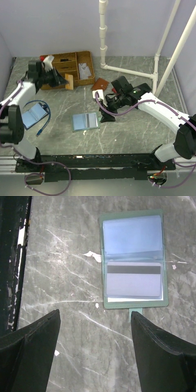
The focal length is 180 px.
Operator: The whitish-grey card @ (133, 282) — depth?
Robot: 28.7 cm
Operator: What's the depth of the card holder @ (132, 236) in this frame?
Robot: 28.3 cm
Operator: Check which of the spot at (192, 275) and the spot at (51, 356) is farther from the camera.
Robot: the spot at (192, 275)
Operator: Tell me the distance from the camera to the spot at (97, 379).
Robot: 29.6 cm
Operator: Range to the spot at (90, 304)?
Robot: 30.0 cm
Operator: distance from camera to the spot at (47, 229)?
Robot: 31.1 cm
